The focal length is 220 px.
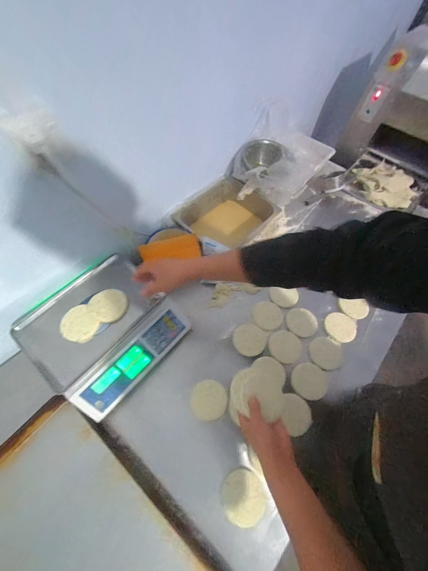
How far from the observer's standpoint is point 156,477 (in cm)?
55.1

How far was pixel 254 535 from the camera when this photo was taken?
1.678 ft

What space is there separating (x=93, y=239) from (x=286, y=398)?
70.6cm

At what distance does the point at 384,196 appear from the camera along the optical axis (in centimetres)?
101.7

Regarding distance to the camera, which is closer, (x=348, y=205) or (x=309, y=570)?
(x=309, y=570)

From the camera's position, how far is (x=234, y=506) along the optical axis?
49.0cm

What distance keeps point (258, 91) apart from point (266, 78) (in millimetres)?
80

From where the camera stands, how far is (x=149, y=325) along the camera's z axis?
2.014 feet

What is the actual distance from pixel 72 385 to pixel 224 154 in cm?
89.5

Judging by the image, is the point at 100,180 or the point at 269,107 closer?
the point at 100,180

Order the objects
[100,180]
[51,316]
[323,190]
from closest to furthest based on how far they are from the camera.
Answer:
[100,180] < [51,316] < [323,190]

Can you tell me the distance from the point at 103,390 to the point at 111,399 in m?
0.035

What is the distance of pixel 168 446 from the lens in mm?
602

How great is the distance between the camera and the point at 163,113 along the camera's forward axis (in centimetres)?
70.8

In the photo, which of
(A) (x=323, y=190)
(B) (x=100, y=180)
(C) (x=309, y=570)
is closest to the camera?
(C) (x=309, y=570)

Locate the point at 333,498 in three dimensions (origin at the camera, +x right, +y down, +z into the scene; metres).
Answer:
(0.199, 0.353, 0.361)

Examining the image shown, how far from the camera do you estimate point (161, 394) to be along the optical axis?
2.130 ft

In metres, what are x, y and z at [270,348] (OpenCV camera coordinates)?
(0.172, 0.192, 0.665)

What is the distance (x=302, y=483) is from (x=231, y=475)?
211 mm

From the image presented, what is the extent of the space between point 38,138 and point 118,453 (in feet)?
2.498

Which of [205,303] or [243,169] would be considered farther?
[243,169]

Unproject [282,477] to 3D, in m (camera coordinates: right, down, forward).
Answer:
(0.124, 0.345, 0.392)

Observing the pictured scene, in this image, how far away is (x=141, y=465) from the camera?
0.554m
